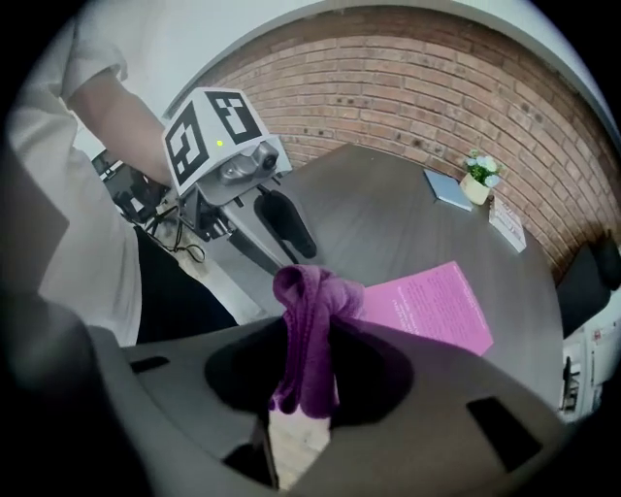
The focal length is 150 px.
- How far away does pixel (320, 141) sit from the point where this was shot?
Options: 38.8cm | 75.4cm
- 75.4cm
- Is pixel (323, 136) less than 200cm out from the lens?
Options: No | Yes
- Yes
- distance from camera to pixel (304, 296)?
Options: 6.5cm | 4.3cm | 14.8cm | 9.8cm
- 9.8cm
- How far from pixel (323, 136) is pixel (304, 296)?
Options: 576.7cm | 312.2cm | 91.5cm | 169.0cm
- 91.5cm
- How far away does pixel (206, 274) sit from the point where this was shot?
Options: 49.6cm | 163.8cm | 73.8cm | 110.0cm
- 110.0cm
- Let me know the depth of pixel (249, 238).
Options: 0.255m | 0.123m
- 0.123m
